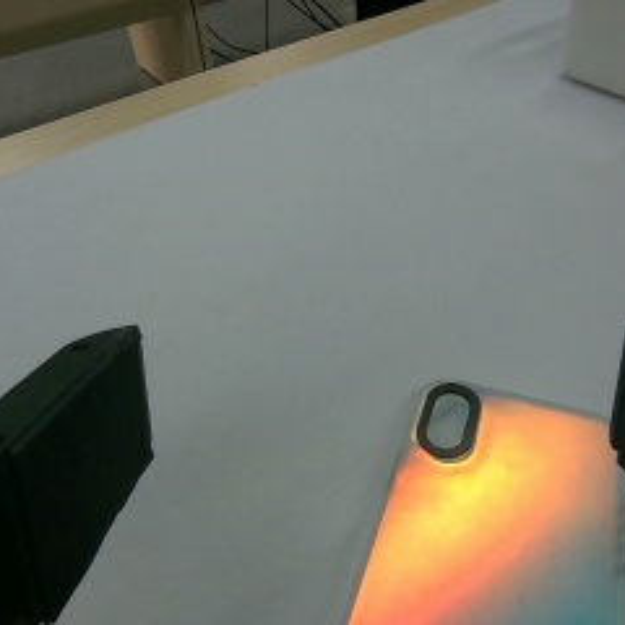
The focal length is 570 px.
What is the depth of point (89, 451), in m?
0.076
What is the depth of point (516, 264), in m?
0.276
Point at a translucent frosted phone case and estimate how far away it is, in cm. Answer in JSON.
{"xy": [498, 550], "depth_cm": 17.9}
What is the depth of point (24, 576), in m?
0.065
